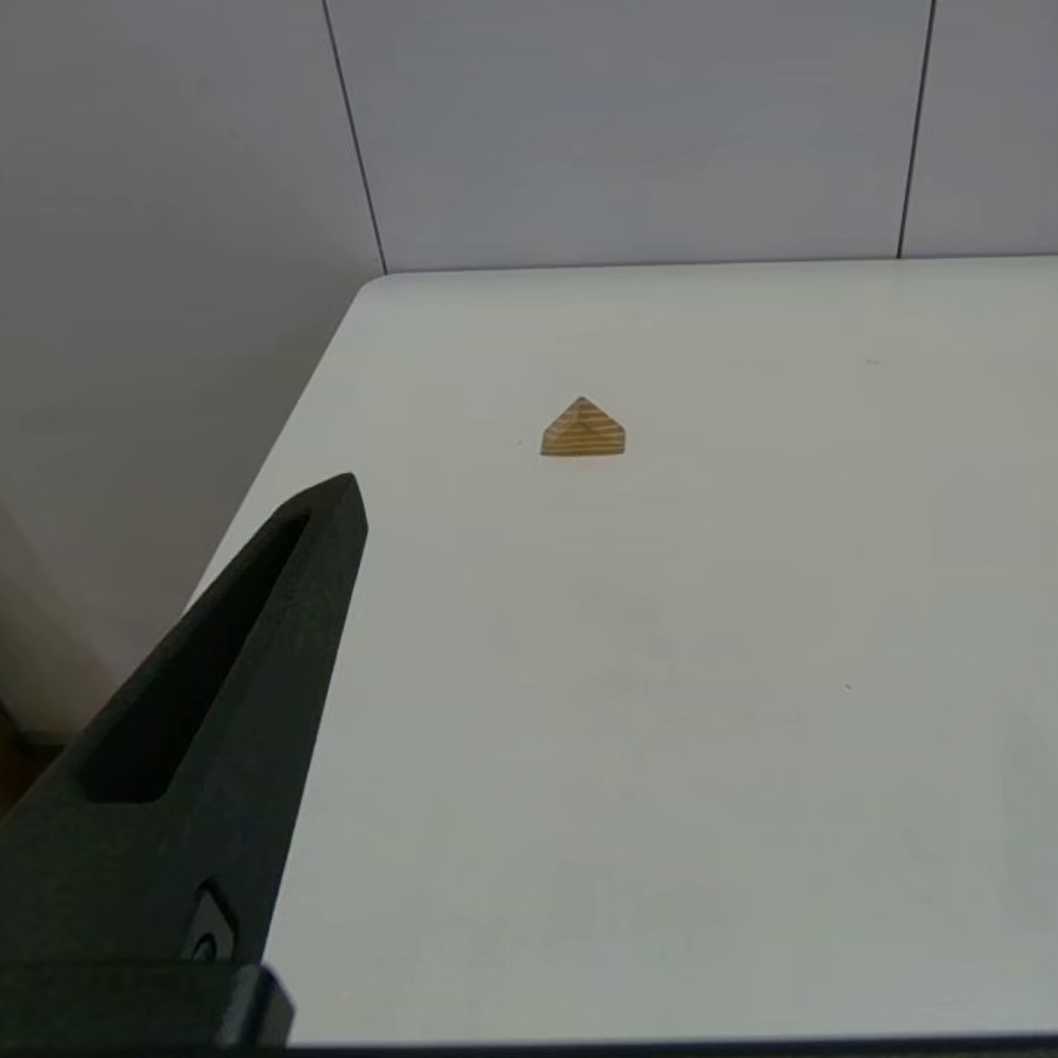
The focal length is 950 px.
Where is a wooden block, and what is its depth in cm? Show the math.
Location: (582, 435)
Opposite edges: (548, 426), (622, 426)
Size in pixels = 622 - 548 = 74 px
Actual size ≈ 4.3 cm
Distance from the camera = focal length · actual size / size in pixels = 950 · 4.3 / 74 = 55.2 cm
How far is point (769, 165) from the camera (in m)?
0.681
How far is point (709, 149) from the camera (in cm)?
67.5
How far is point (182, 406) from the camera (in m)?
0.824
